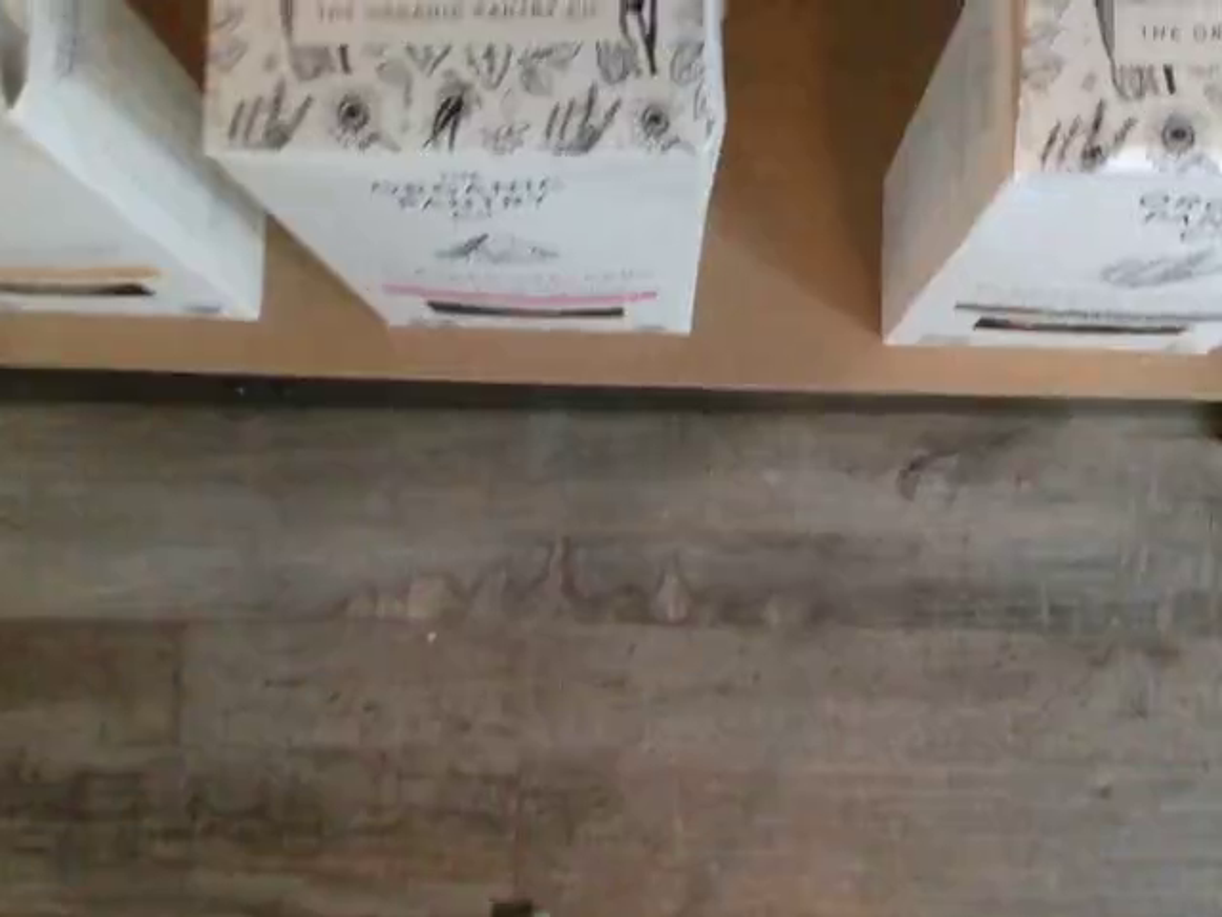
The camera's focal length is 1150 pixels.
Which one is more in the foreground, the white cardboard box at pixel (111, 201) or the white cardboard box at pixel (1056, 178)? white cardboard box at pixel (1056, 178)
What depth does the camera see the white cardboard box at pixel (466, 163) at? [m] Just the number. 0.275
